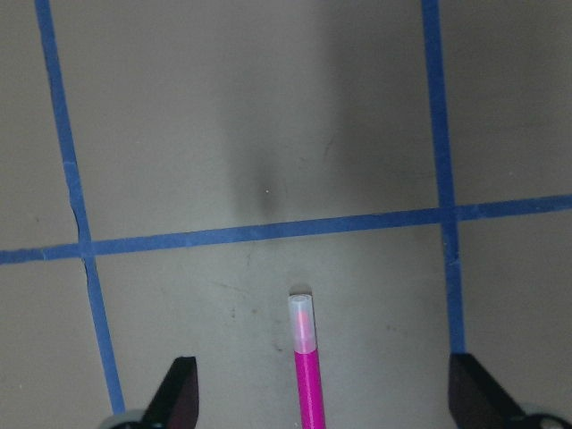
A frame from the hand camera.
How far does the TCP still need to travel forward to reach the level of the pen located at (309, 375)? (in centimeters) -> 11.5 centimeters from the fingertips.
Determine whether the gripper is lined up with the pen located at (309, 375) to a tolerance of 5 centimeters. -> No.
